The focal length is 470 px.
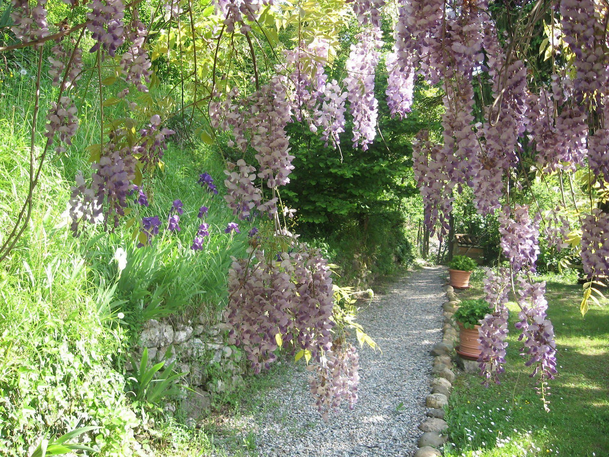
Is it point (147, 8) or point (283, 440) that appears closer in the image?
point (283, 440)

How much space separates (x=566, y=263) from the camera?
178cm

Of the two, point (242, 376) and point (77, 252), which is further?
point (242, 376)

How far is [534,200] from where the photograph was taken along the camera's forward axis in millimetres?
1276

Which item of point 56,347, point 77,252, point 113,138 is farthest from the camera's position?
point 77,252

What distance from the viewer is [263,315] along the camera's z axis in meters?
1.25

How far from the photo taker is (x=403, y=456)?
9.75 feet

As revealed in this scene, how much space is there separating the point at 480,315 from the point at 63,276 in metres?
3.57

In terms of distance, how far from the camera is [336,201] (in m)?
5.66

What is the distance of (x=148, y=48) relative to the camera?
5.54 feet

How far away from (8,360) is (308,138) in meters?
3.81

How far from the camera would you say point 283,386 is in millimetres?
3865

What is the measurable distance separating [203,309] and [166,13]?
2347 mm

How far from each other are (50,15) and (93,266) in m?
5.02

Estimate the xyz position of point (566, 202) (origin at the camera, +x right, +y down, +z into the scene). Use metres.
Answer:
(1.04, -0.10, 1.86)

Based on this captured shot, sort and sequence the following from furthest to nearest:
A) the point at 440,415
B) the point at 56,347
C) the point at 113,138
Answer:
1. the point at 440,415
2. the point at 56,347
3. the point at 113,138

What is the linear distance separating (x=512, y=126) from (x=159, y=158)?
3.69 feet

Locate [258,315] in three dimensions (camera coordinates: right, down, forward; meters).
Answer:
(-0.12, 0.23, 1.25)

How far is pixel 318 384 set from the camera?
2.04 metres

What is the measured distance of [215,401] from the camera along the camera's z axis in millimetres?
3355

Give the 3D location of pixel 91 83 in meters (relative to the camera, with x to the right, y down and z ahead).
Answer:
(-2.42, -1.65, 5.34)

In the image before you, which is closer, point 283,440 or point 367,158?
point 283,440

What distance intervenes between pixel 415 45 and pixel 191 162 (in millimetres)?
4730
